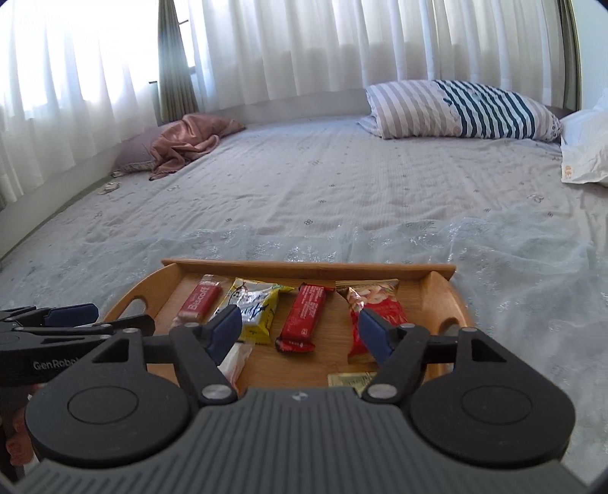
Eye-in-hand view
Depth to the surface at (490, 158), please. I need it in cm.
around 65.9 cm
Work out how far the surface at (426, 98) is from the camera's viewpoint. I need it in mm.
around 886 mm
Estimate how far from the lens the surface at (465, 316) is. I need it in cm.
around 20.2 cm
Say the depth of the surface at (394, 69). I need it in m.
around 1.185 m
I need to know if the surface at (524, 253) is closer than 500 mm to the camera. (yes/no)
yes
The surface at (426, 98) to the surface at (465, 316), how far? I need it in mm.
around 967 mm
